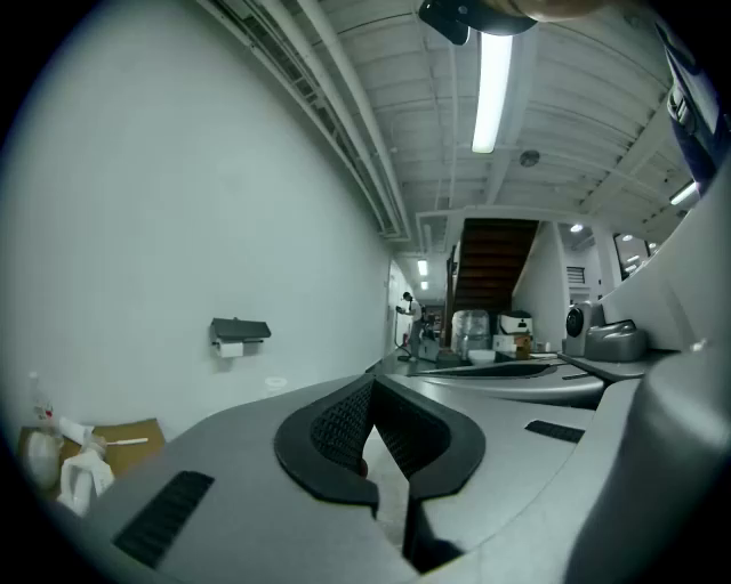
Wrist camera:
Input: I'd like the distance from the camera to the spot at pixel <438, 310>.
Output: 4.7 m.
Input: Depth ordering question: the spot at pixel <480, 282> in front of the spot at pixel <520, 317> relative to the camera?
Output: No.
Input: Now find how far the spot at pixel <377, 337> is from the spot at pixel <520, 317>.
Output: 2.4 m.
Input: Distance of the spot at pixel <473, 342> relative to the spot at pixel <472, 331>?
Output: 0.2 m.
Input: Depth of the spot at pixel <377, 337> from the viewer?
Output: 2.8 m.
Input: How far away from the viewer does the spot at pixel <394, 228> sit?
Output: 2.6 m.
